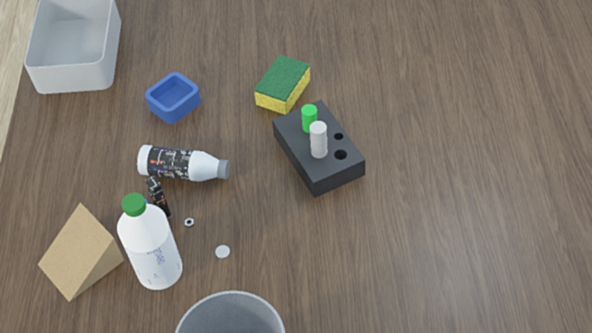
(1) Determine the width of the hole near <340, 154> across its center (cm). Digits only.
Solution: 2.1
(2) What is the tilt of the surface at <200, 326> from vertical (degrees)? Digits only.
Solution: 0
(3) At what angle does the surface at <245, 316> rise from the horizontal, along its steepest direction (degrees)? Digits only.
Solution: 89
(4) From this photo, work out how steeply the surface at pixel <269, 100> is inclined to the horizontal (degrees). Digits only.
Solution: 88
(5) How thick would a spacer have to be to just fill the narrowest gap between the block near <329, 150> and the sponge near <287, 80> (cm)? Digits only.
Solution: 3.1
